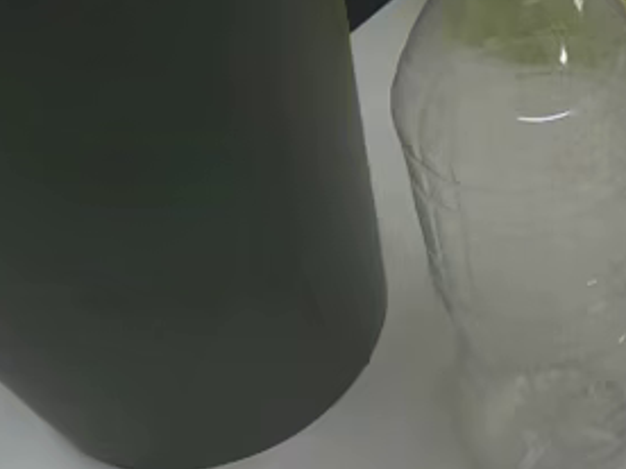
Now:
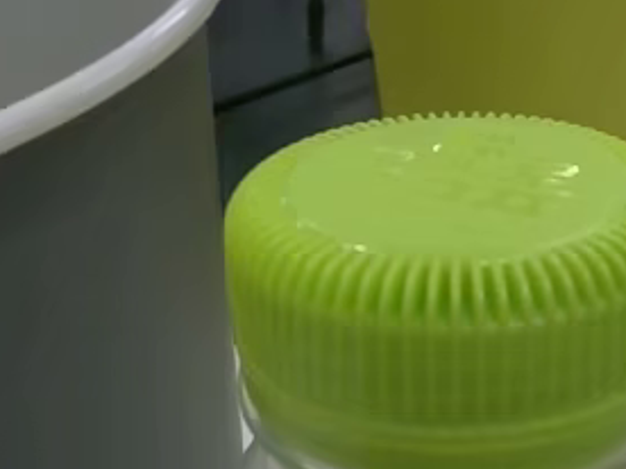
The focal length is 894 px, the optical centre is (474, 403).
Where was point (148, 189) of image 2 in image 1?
out of view
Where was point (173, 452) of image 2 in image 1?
[321, 45]
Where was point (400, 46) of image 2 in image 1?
out of view
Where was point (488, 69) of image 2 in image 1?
out of view
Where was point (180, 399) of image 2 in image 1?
out of view
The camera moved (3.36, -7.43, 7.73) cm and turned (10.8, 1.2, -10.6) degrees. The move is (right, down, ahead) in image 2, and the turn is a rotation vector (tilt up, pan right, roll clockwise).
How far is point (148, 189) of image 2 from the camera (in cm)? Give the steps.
In image 1: out of view, so can't triangulate
Depth by eye ~ 16.0 cm
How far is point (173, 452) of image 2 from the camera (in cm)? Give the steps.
In image 1: (321, 45)
Lens distortion: small
With the camera's turn undone = (321, 45) rotated by (-10.8, -1.2, 10.6) degrees = (361, 205)
Shift in y = 205 - 452 = -247 px
Pixels from centre = 205 - 403 = -198 px
Depth = (focal length * move down - pixels from centre * move ahead) / shift = (894 * (-7.43) - (-198) * 7.73) / (-247) = (-6642.42 - (-1530.54)) / (-247) = -5111.88 / (-247) = 20.7 cm
